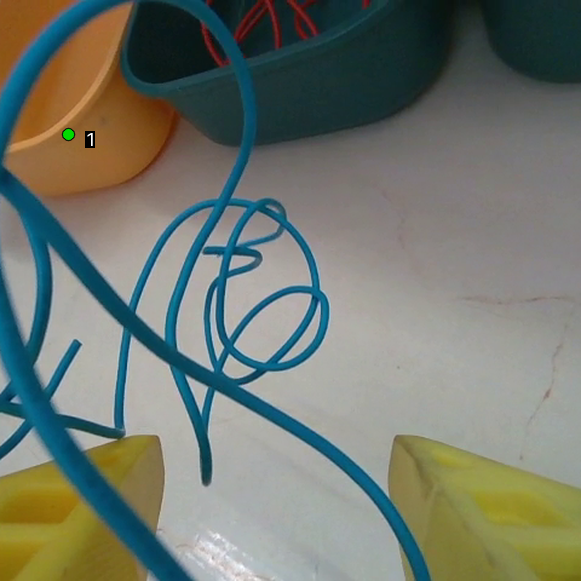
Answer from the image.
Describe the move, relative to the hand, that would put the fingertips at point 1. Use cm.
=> left by 11.0, up by 3.3, forward by 19.1
